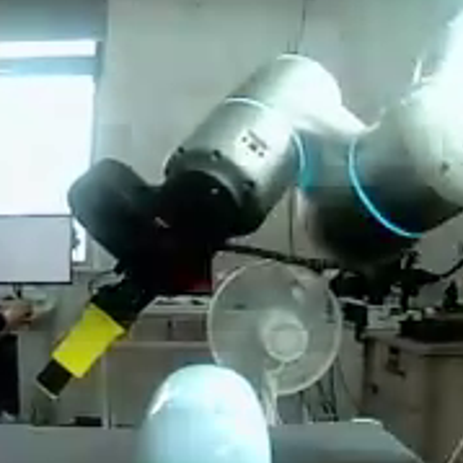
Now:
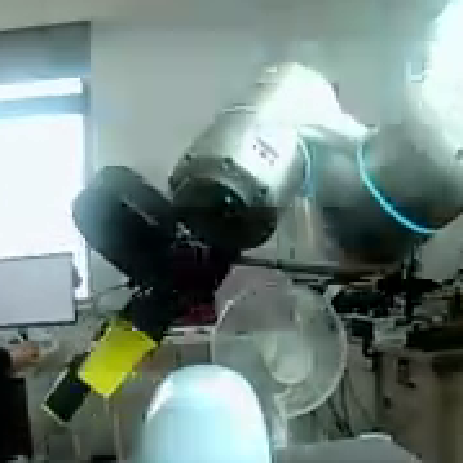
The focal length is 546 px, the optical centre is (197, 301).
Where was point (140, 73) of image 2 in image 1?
[155, 41]
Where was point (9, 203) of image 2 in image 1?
[13, 159]
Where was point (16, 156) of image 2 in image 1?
[24, 114]
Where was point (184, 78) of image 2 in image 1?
[199, 49]
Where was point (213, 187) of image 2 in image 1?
moved
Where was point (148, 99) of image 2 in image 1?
[161, 67]
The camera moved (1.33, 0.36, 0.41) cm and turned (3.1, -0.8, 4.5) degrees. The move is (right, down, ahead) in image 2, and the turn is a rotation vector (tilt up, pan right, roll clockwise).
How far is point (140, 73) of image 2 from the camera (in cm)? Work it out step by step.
Same point in image 1: (155, 41)
Lens distortion: too large to triangulate
Depth: about 276.7 cm
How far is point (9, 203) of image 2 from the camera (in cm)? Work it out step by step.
Same point in image 1: (13, 159)
Lens distortion: too large to triangulate
Depth: about 285.4 cm
